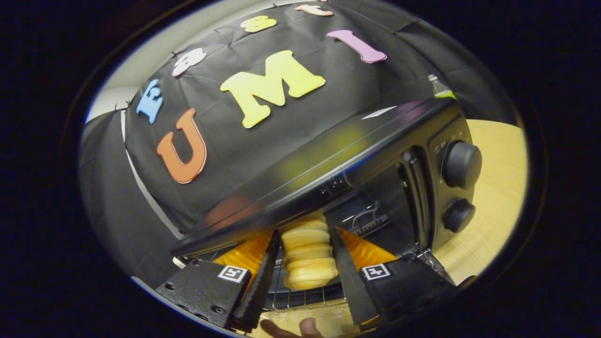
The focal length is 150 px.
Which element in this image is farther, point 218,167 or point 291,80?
point 218,167

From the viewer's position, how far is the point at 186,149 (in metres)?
0.495

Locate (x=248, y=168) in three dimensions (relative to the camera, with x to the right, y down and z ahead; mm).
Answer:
(-189, -26, 494)

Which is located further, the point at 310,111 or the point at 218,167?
the point at 218,167

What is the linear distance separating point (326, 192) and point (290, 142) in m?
0.418

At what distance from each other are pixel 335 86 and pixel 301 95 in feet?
0.409

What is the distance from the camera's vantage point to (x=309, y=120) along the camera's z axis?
1.494ft

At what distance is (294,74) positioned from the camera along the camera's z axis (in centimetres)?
44.0

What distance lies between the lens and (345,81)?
1.379 ft

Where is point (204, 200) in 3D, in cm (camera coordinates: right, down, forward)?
(-40.7, 11.6, 52.5)

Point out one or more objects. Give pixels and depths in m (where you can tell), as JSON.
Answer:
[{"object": "pale ridged bread roll", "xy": [307, 263], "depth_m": 0.093}, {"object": "wire rack", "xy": [305, 296]}, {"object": "light wooden table", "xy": [497, 197]}, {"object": "black toaster oven", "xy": [328, 159]}]

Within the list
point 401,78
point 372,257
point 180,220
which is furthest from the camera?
point 180,220

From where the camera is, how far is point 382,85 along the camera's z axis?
411mm

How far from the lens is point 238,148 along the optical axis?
48.7 cm

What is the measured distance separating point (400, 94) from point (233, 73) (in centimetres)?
68.1

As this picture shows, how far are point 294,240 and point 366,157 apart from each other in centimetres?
8.8

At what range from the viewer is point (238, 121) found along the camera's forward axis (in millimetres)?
476

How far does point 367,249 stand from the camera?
92 millimetres
